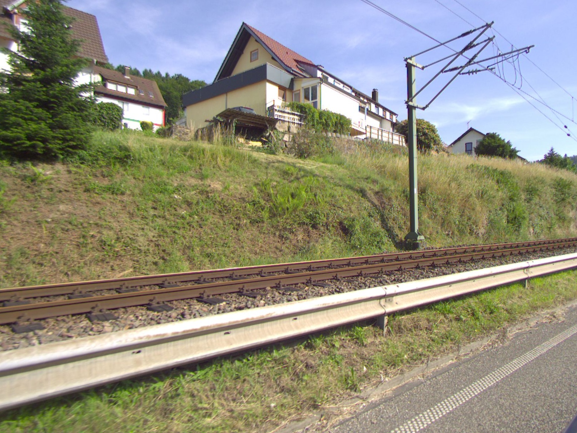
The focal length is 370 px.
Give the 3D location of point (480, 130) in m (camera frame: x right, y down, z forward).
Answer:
(31.95, -13.73, 59.98)

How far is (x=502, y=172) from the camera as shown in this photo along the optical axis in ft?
77.1

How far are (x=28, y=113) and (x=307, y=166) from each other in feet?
33.8

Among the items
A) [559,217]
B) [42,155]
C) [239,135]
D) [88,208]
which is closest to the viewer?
[88,208]

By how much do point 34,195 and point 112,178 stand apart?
214cm

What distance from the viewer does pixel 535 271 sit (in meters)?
6.49

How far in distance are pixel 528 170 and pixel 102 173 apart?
27709mm

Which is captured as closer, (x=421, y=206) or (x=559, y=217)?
(x=421, y=206)

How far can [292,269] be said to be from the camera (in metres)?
7.78

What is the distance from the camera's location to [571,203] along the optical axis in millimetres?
28646

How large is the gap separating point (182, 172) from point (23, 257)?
6227mm

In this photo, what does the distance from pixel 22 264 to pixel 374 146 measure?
77.4 ft

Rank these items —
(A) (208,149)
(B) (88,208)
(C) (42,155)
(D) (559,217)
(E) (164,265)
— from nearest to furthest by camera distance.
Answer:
(E) (164,265)
(B) (88,208)
(C) (42,155)
(A) (208,149)
(D) (559,217)

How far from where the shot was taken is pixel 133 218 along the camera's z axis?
1110cm

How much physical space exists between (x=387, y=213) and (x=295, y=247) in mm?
5205

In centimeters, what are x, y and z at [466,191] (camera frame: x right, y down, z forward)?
(929, -123, 1884)

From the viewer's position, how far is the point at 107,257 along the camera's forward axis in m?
9.37

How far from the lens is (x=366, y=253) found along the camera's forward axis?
10862 millimetres

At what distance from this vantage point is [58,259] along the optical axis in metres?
8.94

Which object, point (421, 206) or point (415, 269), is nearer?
point (415, 269)

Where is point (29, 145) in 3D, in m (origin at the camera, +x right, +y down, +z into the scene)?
(-7.76, -2.06, 11.46)

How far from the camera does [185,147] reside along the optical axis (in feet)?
49.7

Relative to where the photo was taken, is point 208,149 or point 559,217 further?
point 559,217
